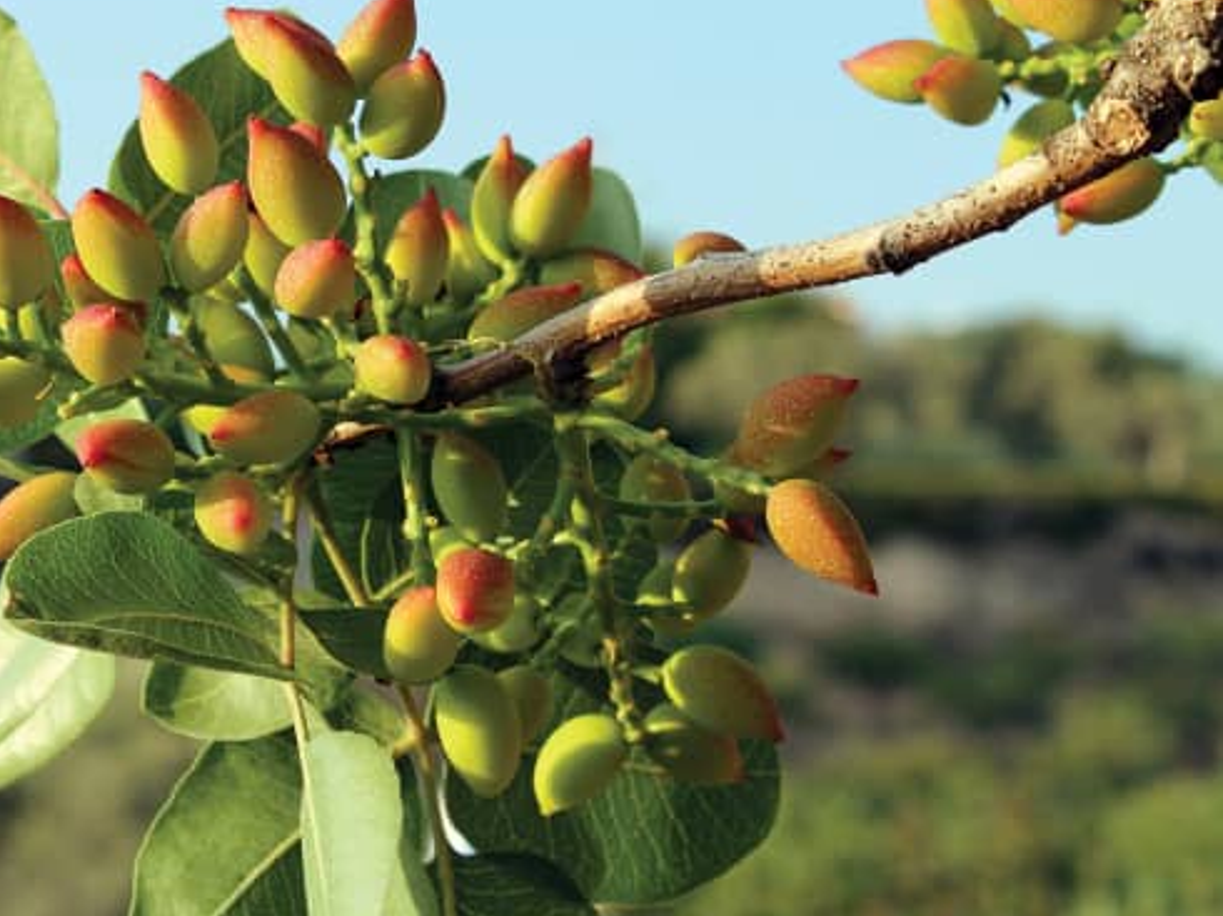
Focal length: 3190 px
<question>What's the distance from my viewpoint to the surface at [275, 712], in mm? A rough figure will do. Return JSON.</question>
<answer>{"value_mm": 485}</answer>
<question>What is the true 3D distance from the surface at [178, 323] to the surface at [86, 615], in mm? A rough figure will do. Return JSON.</question>
<answer>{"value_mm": 52}</answer>
<question>How far away does the unripe pistachio at [293, 63] sit from the point where this was shot, in mm? A rough figure will do. Return JSON.</question>
<answer>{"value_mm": 478}</answer>
